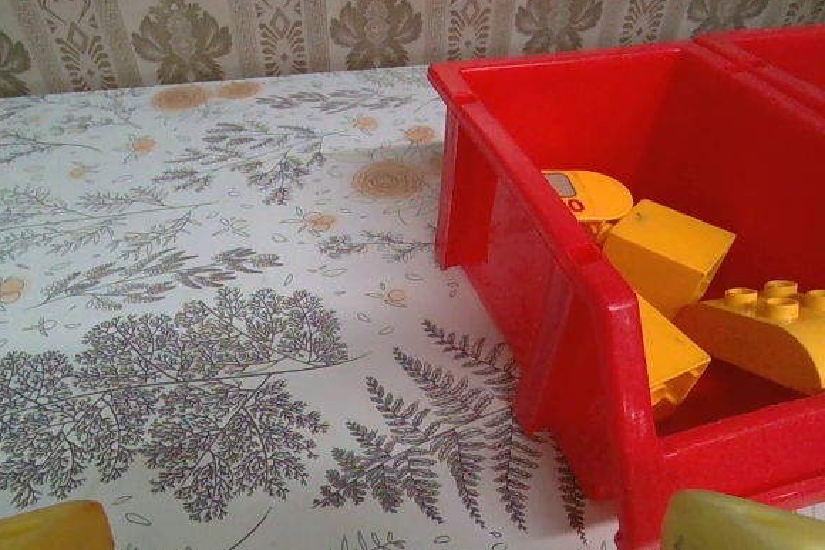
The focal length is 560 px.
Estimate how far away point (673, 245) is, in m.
0.210
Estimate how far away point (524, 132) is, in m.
0.239
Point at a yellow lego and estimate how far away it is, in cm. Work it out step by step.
Pixel: (664, 250)
Edge pixels: (613, 226), (709, 281)
Size in pixels = sqrt((709 - 613)**2 + (281 - 226)**2) = 111 px
True size ~ 4.0 cm
Distance = focal length * true size / size in pixels = 560 * 4.0 / 111 = 20.2 cm
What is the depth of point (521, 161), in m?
0.169
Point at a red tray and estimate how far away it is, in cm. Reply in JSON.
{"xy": [703, 139], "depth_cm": 22.8}
